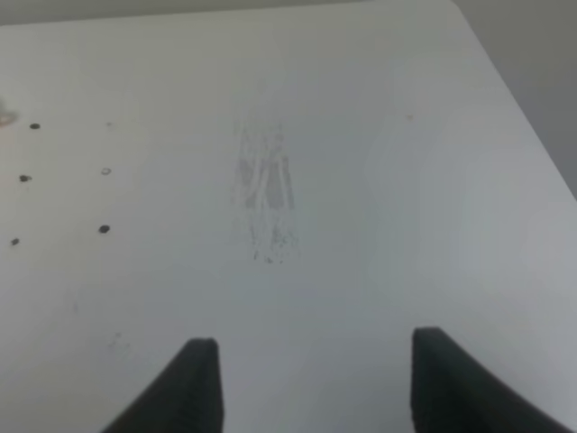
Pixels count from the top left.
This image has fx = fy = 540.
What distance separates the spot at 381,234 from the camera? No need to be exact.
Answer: That's 0.45 meters.
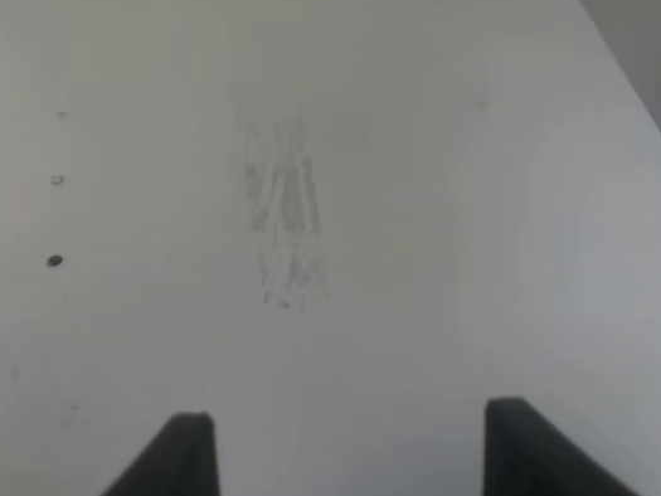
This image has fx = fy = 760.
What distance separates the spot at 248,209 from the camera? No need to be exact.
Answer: That's 0.47 meters.
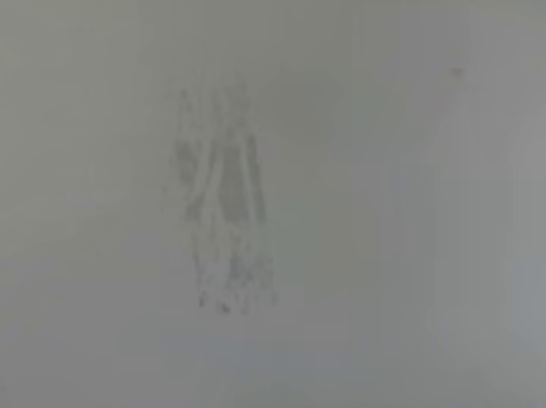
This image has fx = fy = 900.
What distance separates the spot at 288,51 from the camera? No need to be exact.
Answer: That's 0.56 meters.
